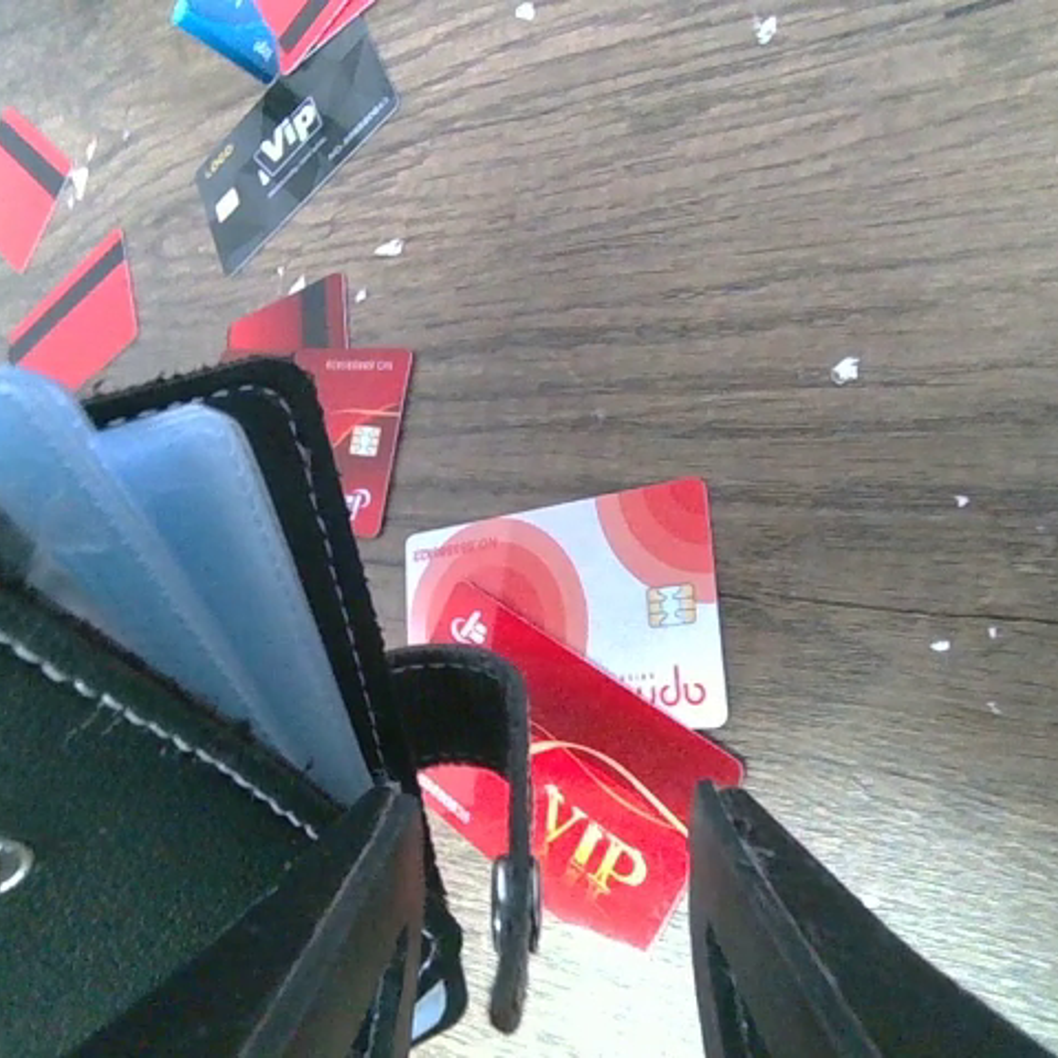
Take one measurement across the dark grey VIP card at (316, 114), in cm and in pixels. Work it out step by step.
Actual size ~ 8.5 cm
Edge pixels: (209, 226), (378, 51)
Size in the image = sqrt((378 - 209)**2 + (226 - 51)**2) = 243 px
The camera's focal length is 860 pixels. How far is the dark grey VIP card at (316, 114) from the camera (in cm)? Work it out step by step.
Depth = focal length * actual size / size in the image = 860 * 8.5 / 243 = 30.1 cm
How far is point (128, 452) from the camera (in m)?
0.071
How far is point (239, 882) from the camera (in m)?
0.083
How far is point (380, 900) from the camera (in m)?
0.080
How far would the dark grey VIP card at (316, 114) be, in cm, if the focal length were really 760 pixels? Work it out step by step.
Depth = focal length * actual size / size in the image = 760 * 8.5 / 243 = 26.6 cm
